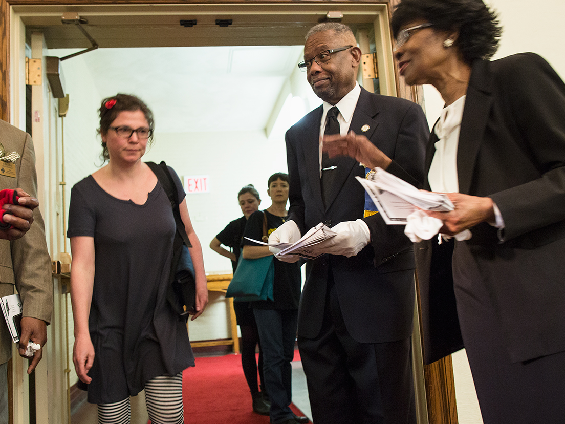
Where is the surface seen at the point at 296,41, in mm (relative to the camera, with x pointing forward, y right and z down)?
(2689, 71, -917)

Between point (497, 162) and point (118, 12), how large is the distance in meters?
1.86

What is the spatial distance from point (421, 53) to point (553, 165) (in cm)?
43

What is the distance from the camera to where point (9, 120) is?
6.67 feet

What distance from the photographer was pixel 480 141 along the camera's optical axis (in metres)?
1.09

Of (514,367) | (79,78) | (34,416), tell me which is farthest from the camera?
(79,78)

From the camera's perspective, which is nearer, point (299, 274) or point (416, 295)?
point (416, 295)

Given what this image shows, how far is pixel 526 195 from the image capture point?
38.9 inches

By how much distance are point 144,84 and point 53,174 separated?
187 inches

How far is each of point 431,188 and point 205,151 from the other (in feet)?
25.6

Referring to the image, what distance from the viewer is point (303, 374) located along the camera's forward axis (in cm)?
517

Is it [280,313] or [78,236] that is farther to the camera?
[280,313]

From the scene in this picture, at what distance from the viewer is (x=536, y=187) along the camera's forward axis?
99 cm

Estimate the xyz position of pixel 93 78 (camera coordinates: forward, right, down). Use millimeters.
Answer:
(6240, -2443, -1720)

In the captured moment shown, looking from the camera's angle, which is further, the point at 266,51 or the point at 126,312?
the point at 266,51

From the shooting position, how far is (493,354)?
1.07 m

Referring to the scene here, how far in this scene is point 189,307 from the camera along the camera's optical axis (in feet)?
6.18

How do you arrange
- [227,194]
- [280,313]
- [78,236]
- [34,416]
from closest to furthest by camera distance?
1. [78,236]
2. [34,416]
3. [280,313]
4. [227,194]

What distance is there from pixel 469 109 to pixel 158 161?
27.6 feet

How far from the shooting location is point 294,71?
6.78 m

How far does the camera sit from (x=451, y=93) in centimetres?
126

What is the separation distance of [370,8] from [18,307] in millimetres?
2040

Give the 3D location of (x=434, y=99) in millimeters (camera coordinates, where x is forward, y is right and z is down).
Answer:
(2407, 714, -529)
